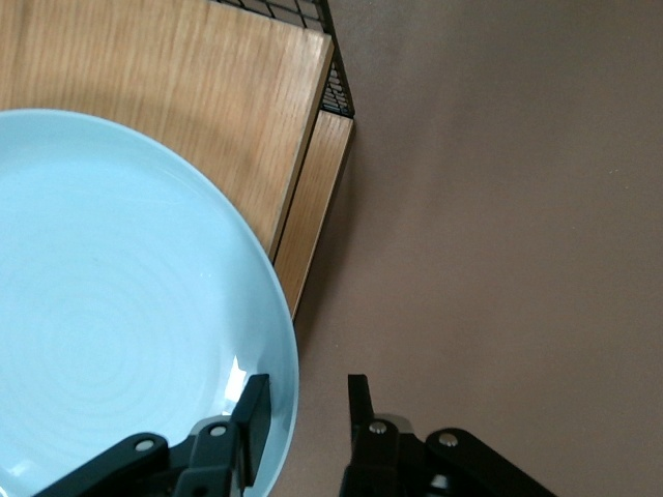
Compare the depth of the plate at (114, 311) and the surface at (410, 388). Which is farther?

the surface at (410, 388)

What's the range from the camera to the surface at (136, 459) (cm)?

around 10.2 cm

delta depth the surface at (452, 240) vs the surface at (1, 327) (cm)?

around 13.4 cm

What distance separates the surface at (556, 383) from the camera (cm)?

around 30.7 cm

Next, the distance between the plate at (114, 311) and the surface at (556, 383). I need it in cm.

around 30.9 cm

